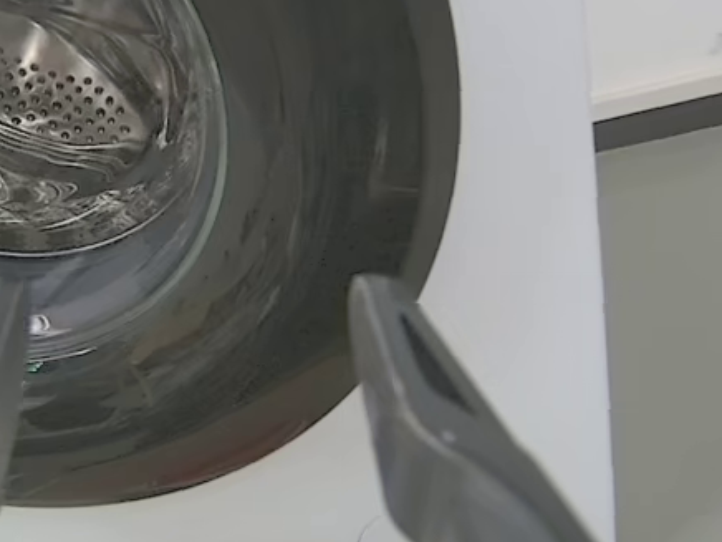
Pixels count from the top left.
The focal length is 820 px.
> Looking at this photo, is the spot at (688,108) farther from the camera than the spot at (487,106)? (yes/no)
yes
> Measure how much further back the spot at (149,468) is relative to the spot at (431,454). Give it in cm.
~37.5 centimeters
> is the camera less than 20 centimeters away from the spot at (540,330)
(yes/no)
no
> Report the depth value at the spot at (73,541). Give it in cm.
~58.9 centimeters
> How far off is the spot at (313,332) from whoever took this picture? Give it in cm.
~41.7 centimeters
> Between the spot at (487,106) and the spot at (149,468), how far is it? Give it in cm.
~27.1 centimeters
> So how far is the spot at (431,454) from the spot at (73,541)? Give it in cm.
~57.3 centimeters
